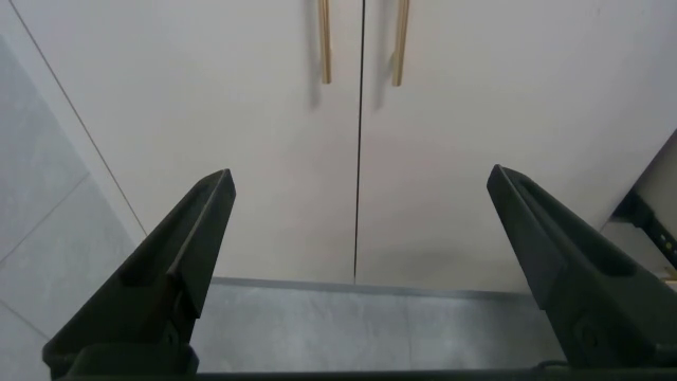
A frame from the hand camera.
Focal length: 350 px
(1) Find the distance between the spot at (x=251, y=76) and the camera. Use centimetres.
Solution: 41
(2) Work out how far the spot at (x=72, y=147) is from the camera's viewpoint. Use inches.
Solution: 19
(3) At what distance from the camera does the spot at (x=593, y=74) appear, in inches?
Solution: 15
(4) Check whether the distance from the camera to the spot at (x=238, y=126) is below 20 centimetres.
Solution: Nope
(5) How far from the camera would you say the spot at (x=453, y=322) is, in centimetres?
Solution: 76
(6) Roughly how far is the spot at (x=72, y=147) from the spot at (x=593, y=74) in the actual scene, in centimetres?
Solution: 68
